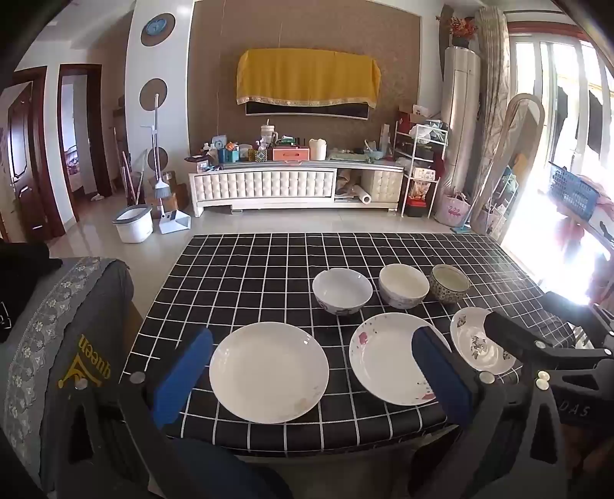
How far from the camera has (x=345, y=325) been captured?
0.441 meters

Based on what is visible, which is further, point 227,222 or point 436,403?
point 227,222

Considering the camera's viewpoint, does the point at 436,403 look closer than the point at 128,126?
Yes

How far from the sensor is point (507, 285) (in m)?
0.547

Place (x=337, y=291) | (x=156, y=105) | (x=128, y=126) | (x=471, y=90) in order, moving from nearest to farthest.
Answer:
(x=337, y=291) → (x=156, y=105) → (x=471, y=90) → (x=128, y=126)

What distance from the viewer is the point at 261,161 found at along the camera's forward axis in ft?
5.366

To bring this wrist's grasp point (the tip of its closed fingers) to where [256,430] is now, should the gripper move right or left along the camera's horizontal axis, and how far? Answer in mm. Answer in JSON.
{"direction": "left", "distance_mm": 77}

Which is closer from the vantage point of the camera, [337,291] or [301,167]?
[337,291]

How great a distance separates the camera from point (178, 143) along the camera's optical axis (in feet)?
5.670

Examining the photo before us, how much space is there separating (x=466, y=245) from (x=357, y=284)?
0.554 meters

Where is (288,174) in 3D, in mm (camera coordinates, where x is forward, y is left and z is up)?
(1721, 170, 628)

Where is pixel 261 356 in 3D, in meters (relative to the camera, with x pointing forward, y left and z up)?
(0.356, 0.080, -0.163)

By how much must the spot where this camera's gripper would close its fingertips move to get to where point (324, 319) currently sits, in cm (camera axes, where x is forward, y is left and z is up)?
(32.3, -2.7, -8.8)

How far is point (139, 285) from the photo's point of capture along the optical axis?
1092mm

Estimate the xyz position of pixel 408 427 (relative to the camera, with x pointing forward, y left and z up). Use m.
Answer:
(0.264, -0.148, -0.257)

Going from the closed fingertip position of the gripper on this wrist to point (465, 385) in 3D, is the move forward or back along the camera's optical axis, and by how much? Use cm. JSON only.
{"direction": "back", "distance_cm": 6.8}

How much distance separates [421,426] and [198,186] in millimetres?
1938

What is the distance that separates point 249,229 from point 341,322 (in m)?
1.330

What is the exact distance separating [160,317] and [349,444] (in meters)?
0.430

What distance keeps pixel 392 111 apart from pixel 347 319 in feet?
6.912

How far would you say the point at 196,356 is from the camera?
3.61 inches

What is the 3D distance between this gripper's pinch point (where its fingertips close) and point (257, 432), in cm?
26.1

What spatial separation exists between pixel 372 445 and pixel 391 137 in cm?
228.3

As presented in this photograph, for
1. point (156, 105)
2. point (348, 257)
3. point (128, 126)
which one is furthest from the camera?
point (128, 126)

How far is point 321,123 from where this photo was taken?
1829mm

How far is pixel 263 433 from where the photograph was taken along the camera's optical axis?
258mm

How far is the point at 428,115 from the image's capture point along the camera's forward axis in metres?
1.744
